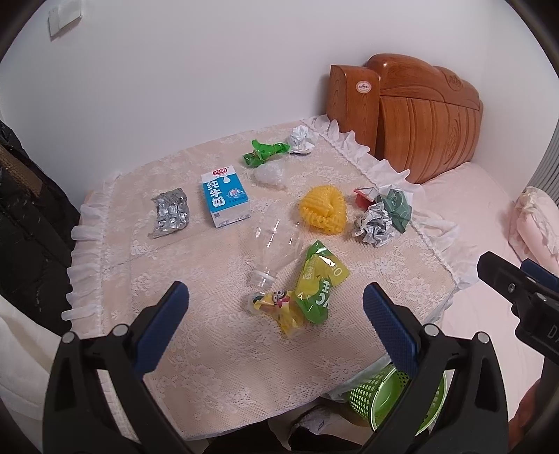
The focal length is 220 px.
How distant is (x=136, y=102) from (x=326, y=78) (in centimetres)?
52.6

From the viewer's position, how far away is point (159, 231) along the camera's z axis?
344mm

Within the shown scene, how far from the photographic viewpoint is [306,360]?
0.22 metres

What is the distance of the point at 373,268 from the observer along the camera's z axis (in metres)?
0.29

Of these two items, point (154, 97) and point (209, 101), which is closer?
point (154, 97)

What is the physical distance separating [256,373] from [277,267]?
150mm

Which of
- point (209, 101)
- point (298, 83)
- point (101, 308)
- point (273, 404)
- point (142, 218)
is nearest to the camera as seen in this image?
point (273, 404)

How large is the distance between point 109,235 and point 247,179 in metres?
0.31

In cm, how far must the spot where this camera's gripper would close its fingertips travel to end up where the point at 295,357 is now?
15.3

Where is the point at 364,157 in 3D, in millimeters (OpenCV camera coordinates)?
(217, -171, 474)

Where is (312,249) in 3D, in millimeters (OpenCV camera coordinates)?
(52, 30, 301)

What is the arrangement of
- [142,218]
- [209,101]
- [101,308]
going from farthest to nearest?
1. [209,101]
2. [142,218]
3. [101,308]

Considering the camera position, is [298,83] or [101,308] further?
[298,83]

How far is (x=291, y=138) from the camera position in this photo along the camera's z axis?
1.561 feet

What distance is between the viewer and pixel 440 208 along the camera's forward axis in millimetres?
785

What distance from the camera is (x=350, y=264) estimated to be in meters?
0.30

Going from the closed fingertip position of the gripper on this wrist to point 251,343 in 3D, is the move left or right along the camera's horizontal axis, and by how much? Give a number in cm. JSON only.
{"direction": "left", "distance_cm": 2.9}

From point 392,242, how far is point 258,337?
0.26 m

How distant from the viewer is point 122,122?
1.255 feet

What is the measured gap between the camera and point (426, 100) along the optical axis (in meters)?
0.57

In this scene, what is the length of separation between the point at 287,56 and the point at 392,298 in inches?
23.32

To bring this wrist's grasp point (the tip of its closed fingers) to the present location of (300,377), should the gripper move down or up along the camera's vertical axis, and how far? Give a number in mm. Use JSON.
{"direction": "down", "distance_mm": 140}

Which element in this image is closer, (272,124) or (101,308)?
(101,308)

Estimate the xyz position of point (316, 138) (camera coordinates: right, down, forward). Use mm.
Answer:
(91, -200, 448)

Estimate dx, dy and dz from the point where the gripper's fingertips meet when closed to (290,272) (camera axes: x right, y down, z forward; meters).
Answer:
(0.021, 0.027, 0.168)

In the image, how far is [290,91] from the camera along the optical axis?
20.36 inches

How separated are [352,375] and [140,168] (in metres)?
0.62
